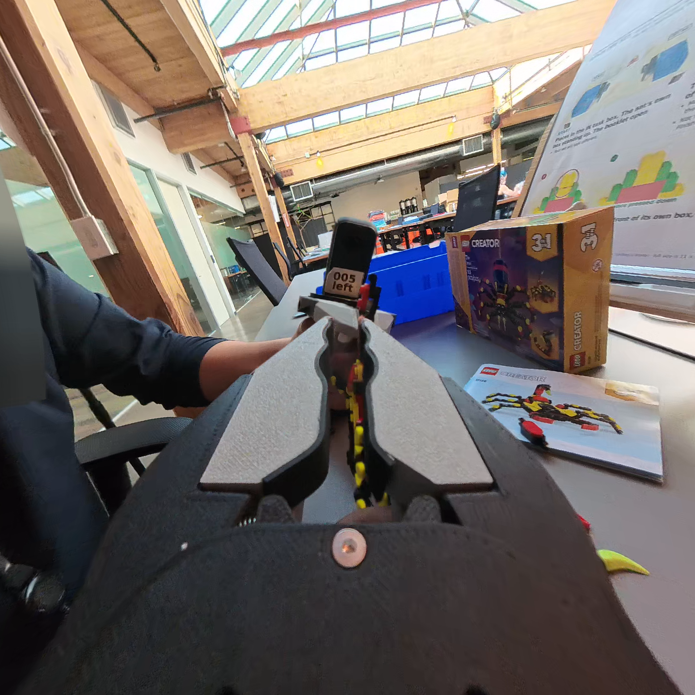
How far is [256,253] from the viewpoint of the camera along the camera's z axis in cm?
140.0

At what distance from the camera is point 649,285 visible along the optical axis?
0.769 feet

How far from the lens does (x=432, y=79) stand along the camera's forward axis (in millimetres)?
4492

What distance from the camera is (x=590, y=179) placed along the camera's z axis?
31.1 cm

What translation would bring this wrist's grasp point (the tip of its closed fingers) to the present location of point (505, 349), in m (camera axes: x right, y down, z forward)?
(0.189, 0.017, 0.195)

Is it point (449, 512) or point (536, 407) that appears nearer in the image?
point (449, 512)

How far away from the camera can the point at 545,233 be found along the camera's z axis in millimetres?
243

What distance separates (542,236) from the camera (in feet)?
0.806

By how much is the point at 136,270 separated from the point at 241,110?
501.5cm

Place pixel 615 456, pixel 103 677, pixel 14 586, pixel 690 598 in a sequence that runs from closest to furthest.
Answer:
1. pixel 103 677
2. pixel 690 598
3. pixel 615 456
4. pixel 14 586

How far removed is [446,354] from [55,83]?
1264mm

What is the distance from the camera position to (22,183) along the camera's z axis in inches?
105.14

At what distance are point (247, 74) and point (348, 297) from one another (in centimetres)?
641.0

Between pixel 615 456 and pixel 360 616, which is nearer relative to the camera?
pixel 360 616

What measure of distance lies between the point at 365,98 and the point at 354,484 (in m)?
5.877

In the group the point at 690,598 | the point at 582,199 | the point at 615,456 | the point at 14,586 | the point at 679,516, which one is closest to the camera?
the point at 690,598

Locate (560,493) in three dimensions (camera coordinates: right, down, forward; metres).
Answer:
(0.046, 0.031, 0.062)

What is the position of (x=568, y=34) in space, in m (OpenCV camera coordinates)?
(3.303, -4.664, 4.351)

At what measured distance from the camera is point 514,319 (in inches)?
12.39

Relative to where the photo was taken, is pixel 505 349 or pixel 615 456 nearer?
pixel 615 456

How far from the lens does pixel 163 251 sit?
3.605 ft

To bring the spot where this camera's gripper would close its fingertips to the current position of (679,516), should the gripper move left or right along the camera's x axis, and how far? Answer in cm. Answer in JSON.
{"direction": "right", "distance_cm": 17.1}

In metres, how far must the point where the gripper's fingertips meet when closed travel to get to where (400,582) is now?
0.119

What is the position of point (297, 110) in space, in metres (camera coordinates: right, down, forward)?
(-0.784, -3.706, 4.561)

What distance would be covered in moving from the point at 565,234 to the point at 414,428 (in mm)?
241

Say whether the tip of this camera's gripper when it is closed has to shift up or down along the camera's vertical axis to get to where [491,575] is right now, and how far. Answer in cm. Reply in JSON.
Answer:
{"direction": "down", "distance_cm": 5.0}

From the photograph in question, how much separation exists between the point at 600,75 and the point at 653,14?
0.049m
